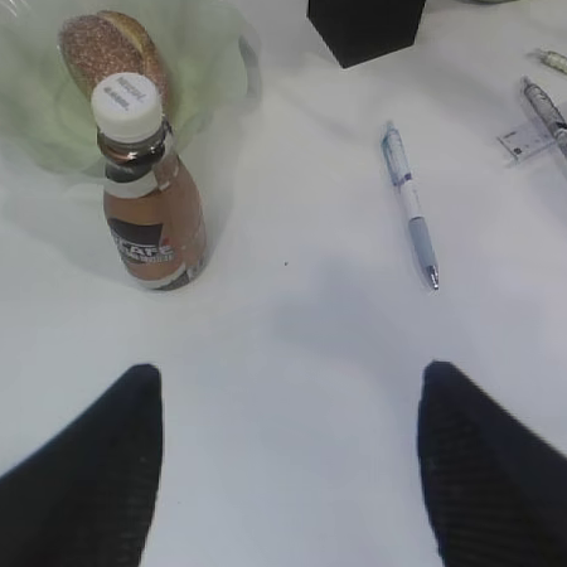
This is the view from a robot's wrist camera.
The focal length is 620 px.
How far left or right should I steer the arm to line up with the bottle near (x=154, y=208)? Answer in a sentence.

Measured sideways from the fingers, the position of the bottle near (x=154, y=208) is 7.3 cm left.

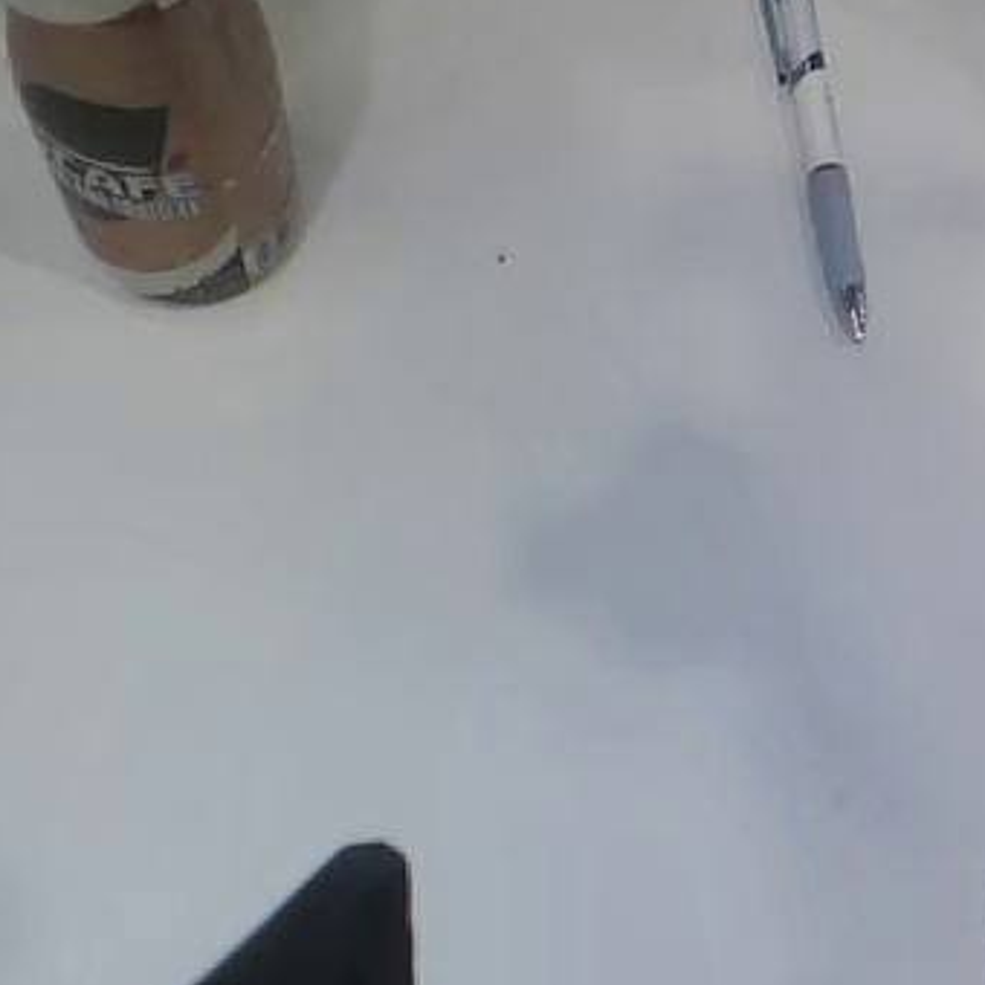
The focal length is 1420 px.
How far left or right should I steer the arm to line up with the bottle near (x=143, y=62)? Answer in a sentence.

Measured sideways from the fingers, the position of the bottle near (x=143, y=62) is 11.6 cm left.

